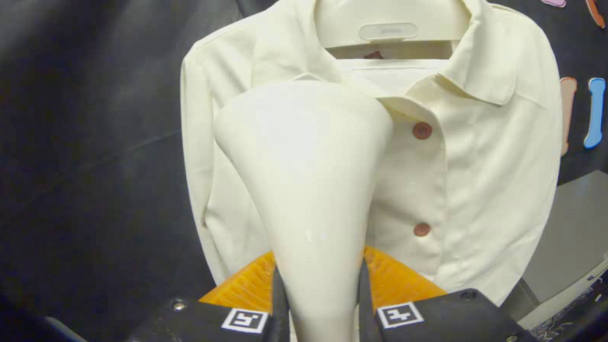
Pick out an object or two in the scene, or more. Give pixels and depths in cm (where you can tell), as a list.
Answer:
- cream shirt (479, 160): 17.3 cm
- white hanger (387, 18)
- cream garment steamer (306, 175)
- black cloth wall (94, 121)

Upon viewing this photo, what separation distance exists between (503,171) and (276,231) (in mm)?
207

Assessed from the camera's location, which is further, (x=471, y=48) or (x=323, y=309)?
(x=471, y=48)

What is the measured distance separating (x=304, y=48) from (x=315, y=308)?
18.8cm

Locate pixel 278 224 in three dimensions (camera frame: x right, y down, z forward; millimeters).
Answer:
(-11, 27, 105)

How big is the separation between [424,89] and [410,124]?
3.2 centimetres

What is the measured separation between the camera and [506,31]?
0.455 ft

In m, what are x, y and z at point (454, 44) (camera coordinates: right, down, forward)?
(0.124, -0.115, 0.149)

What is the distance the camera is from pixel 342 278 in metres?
0.098

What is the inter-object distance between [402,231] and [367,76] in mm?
151

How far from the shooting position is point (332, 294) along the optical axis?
9.6 cm

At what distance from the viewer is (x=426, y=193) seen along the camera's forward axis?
18.2 centimetres

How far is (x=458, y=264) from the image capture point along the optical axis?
20.0 centimetres

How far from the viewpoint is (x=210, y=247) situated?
0.252 metres

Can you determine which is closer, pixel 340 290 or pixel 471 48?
pixel 340 290

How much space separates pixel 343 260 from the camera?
3.93 inches

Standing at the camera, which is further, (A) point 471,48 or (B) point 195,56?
(B) point 195,56

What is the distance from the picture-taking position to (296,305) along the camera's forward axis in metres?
0.101
